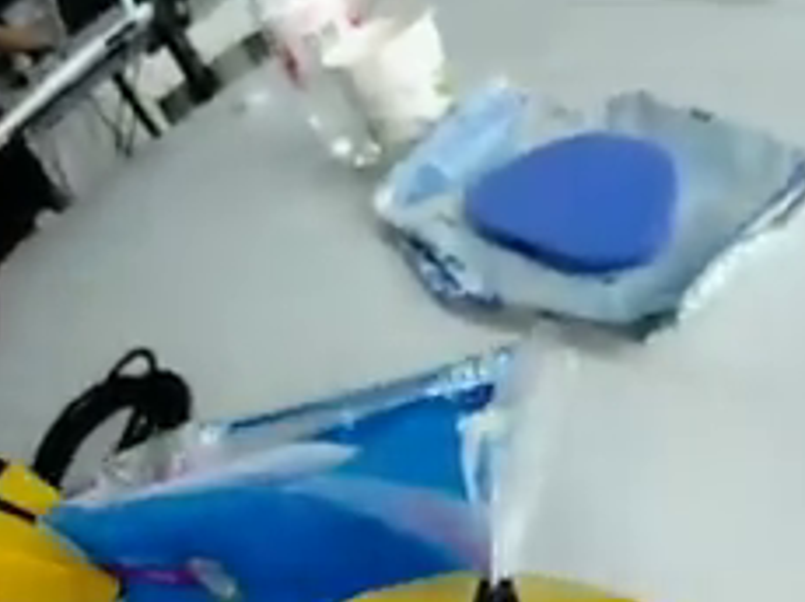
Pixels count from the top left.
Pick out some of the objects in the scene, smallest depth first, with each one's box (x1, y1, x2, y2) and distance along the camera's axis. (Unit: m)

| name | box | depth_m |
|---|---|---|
| blue oval object | [462, 130, 679, 276] | 0.296 |
| black cable | [32, 346, 192, 486] | 0.335 |
| white paper cup | [322, 10, 452, 147] | 0.374 |

